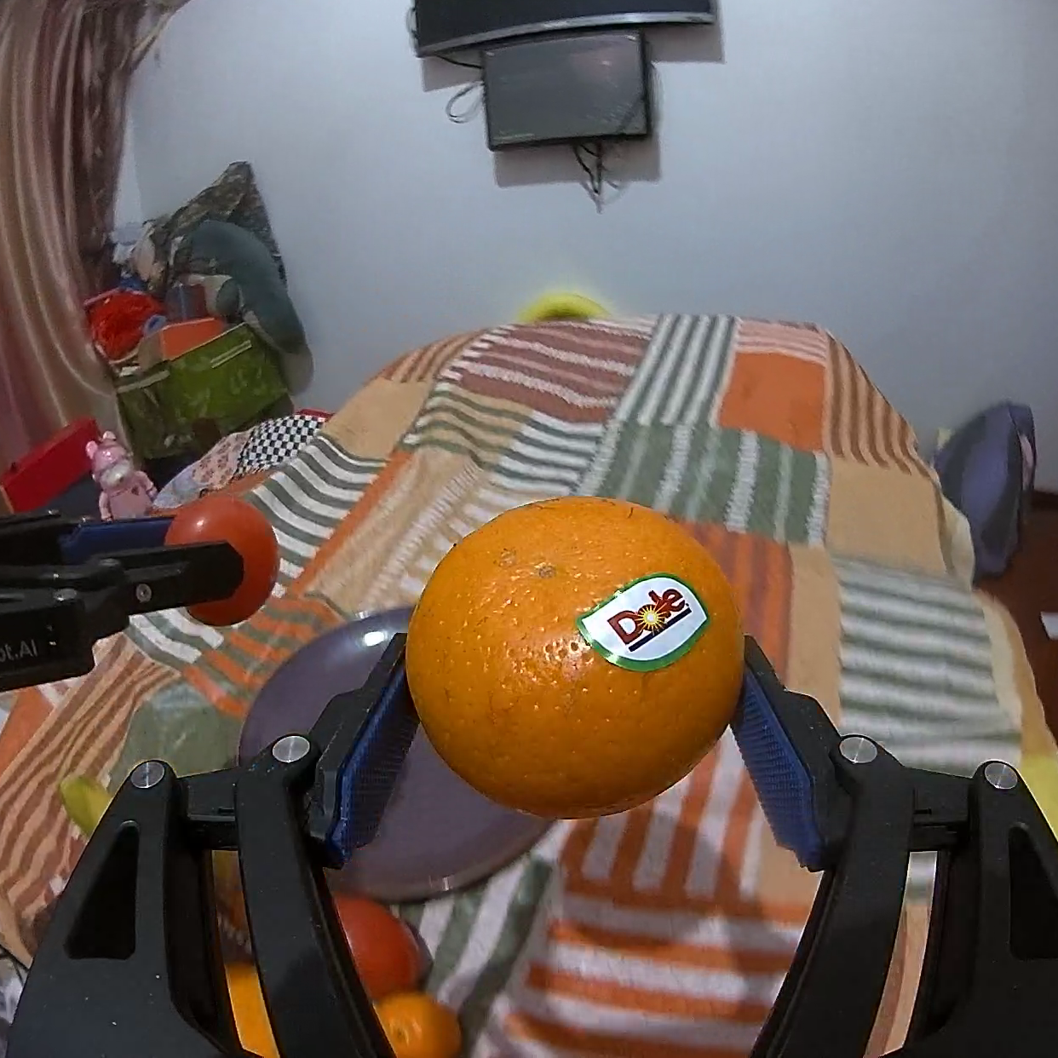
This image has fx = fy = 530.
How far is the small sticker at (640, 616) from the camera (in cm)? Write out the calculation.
Physical span ≈ 1.4 cm
Edge pixels: (622, 589), (672, 662)
Apparent span = √((672 - 622)² + (662 - 589)²) = 88 px
Distance from the camera = focal length · physical span / apparent span = 530 · 1.4 / 88 = 8.4 cm
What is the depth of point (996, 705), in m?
0.238
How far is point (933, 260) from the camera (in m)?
0.986
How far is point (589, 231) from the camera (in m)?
1.179
